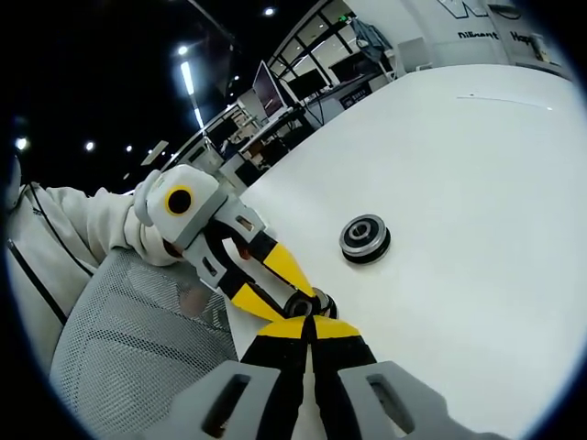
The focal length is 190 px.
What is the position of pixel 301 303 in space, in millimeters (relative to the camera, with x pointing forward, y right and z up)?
(137, -1, -59)

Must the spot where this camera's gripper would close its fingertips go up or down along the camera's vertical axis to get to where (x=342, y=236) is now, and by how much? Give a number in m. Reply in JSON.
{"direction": "up", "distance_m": 0.052}

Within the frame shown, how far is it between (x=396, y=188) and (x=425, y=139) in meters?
0.113

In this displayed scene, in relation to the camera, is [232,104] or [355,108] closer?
[355,108]

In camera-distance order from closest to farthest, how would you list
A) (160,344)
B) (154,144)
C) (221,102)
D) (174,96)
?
(160,344), (174,96), (154,144), (221,102)

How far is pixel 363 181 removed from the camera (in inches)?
9.48

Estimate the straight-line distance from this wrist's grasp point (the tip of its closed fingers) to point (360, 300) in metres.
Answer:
0.041

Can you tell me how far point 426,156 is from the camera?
19.6cm

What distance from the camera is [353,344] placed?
7.1 cm

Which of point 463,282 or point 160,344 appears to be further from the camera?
point 160,344

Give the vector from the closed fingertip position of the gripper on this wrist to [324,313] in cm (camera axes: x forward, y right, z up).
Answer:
(0.2, 1.1, -0.1)

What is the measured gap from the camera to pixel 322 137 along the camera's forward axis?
521 mm

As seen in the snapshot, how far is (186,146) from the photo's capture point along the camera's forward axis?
441.6 cm

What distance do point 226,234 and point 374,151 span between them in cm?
24.7

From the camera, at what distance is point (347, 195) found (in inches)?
9.41

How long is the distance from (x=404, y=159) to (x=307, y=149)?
0.334 metres

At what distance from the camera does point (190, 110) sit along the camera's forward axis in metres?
3.525

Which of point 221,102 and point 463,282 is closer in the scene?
point 463,282

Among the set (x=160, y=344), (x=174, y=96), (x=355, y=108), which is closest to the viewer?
(x=160, y=344)

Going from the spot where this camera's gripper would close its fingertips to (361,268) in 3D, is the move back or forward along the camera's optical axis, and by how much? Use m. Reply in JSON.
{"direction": "forward", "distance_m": 0.028}

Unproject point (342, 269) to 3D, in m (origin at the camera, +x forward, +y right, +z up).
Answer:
(0.166, 0.035, -0.038)

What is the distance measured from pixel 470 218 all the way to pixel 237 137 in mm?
4358

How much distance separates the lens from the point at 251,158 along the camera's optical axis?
12.554ft

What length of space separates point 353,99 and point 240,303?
7.520 ft

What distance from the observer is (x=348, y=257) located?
6.25 inches

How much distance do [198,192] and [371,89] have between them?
2.415 m

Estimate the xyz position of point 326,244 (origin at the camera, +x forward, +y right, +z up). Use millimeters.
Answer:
(201, 24, -20)
